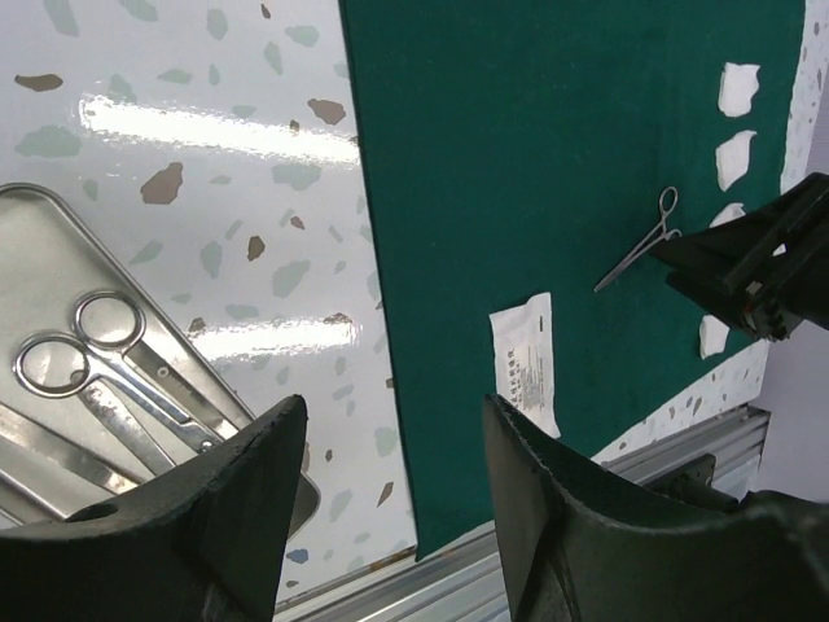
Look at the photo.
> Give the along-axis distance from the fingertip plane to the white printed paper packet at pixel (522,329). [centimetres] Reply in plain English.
Still 16.2 centimeters.
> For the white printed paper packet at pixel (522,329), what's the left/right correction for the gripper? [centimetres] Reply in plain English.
8.3 centimeters to the right, approximately.
